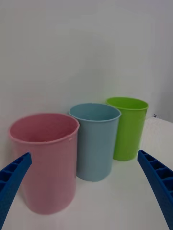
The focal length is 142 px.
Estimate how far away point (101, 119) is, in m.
0.531
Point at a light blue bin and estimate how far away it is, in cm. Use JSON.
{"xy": [95, 140], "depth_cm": 40.7}
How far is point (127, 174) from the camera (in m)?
0.504
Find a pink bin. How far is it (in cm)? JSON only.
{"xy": [45, 161], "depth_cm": 29.8}
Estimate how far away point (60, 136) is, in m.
0.439
